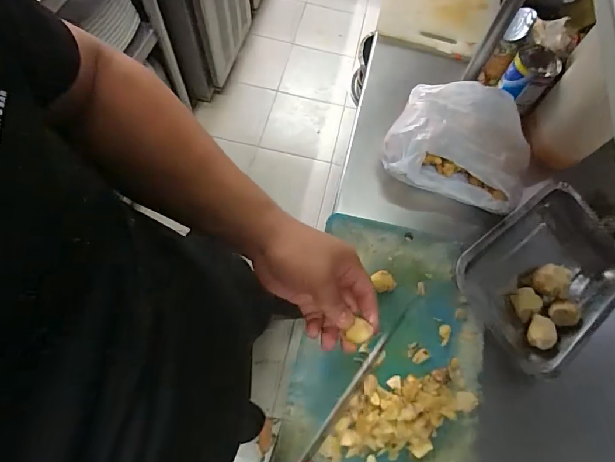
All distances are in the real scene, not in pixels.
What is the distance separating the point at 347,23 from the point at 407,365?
1608mm

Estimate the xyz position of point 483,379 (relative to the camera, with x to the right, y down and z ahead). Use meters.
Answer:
(0.226, 0.187, 0.517)

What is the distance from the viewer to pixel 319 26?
5.541 ft

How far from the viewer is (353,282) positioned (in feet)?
1.37

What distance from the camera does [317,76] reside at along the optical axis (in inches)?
63.74

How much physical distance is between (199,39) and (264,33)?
0.49m

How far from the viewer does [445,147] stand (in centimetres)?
55.1

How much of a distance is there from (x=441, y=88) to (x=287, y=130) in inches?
40.27

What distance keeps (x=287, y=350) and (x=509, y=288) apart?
0.82 m

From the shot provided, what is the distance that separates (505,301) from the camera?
54.6 centimetres

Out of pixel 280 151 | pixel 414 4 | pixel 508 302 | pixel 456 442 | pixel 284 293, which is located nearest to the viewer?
pixel 284 293

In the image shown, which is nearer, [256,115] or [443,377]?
[443,377]

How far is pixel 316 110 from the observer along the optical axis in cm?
158.4

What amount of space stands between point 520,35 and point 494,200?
273mm

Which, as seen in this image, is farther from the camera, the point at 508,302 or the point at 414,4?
the point at 414,4

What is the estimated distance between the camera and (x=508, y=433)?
492 mm

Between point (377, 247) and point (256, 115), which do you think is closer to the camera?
point (377, 247)

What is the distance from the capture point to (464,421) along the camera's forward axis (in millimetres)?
497

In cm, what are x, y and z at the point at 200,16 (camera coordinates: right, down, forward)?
(-31.9, -64.2, 116.9)

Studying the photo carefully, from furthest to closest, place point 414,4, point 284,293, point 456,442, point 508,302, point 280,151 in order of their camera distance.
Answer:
point 280,151
point 414,4
point 508,302
point 456,442
point 284,293

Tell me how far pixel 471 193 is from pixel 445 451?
0.34 metres

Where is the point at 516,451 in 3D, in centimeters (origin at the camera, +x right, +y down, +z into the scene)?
(24.6, 25.7, 48.1)

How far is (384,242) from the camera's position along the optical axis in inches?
22.55
